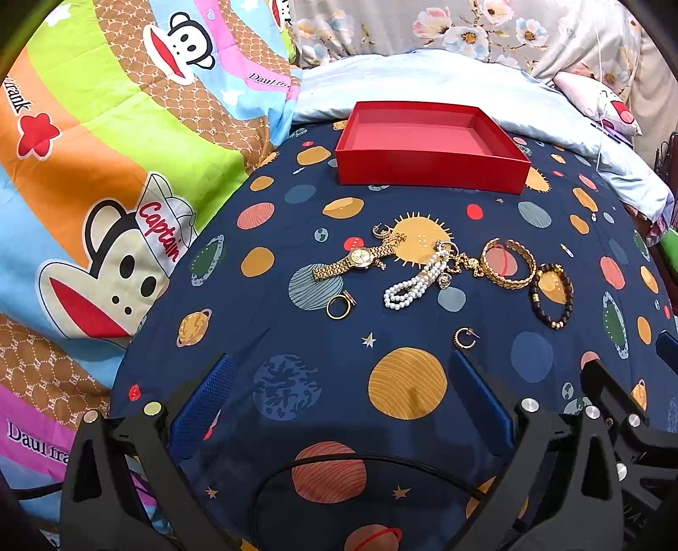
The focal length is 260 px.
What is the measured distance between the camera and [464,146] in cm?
35.7

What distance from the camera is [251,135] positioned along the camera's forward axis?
0.40 meters

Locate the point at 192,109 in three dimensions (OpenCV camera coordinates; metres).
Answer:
(-0.247, -0.280, 0.323)

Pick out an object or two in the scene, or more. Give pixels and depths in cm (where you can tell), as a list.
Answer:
- pale blue pillow (445, 80): 58.2 cm
- navy planet-print cloth (296, 339): 19.5 cm
- gold bangle (508, 264)
- cartoon monkey quilt (106, 190)
- dark bead bracelet (551, 296)
- gold ring (339, 305)

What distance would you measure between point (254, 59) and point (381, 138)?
1.597ft

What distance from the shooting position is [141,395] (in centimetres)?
16.9

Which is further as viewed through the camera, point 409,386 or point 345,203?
point 345,203

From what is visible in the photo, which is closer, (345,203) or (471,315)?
(471,315)

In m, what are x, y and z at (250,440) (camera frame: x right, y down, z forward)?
(-0.062, 0.115, 0.148)

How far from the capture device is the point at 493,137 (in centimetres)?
32.7

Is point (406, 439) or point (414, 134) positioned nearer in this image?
point (406, 439)

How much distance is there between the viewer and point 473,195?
269 mm

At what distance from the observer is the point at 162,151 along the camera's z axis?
0.813 feet

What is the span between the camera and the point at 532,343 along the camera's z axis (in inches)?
6.37

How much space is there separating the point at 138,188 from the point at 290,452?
0.30m

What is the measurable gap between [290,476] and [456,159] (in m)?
0.33

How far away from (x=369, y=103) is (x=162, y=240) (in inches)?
16.53

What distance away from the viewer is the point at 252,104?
1.399 feet
